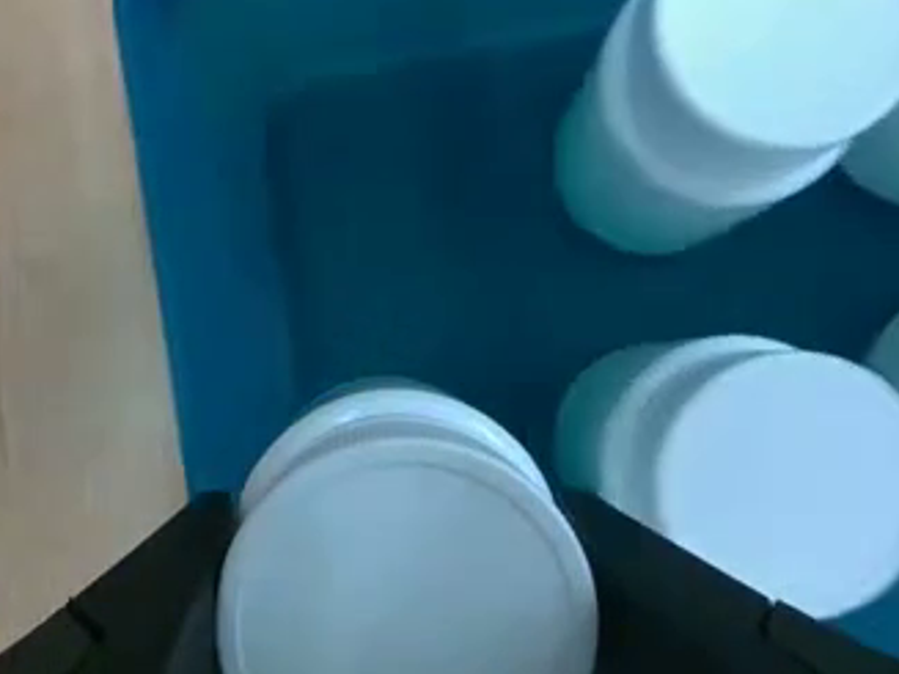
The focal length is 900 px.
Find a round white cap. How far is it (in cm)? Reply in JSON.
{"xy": [408, 587], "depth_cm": 8.3}
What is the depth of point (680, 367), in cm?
14.2
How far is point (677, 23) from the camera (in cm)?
12.1
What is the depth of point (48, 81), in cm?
20.4
